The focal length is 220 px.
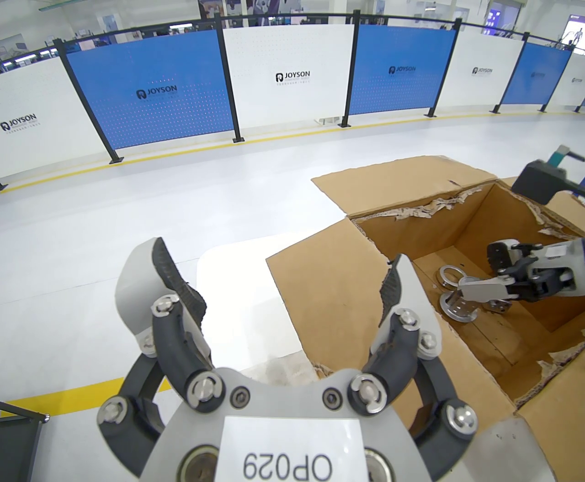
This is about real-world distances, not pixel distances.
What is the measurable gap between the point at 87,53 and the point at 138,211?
65.30 inches

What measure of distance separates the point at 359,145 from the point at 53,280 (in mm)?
2948

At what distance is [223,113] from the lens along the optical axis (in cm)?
249.4

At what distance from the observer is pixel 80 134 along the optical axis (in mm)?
2251

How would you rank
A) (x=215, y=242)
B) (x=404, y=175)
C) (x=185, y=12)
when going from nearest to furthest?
(x=404, y=175) → (x=215, y=242) → (x=185, y=12)

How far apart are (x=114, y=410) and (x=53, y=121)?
3.39 metres

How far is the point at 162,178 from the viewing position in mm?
2101

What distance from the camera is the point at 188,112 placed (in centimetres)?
240.1

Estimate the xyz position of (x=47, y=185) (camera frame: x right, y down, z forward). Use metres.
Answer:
(-2.485, -0.630, 2.138)

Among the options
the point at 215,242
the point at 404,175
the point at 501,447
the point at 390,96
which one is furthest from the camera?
the point at 390,96

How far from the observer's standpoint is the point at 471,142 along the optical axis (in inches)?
100.13

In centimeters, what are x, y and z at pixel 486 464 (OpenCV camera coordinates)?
(23.4, 25.3, 21.4)

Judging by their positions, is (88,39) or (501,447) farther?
(88,39)

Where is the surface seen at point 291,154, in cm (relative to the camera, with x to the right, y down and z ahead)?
(8.9, -97.8, 235.7)

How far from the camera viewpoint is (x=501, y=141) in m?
2.61

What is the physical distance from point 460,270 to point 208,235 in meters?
1.38

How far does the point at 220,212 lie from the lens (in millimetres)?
1672

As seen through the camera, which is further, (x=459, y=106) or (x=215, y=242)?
(x=459, y=106)

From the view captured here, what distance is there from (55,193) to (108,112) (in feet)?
3.25

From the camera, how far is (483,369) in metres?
0.16

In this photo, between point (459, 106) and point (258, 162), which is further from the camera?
point (459, 106)

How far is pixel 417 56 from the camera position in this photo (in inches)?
103.41

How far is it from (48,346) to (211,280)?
4.148 feet
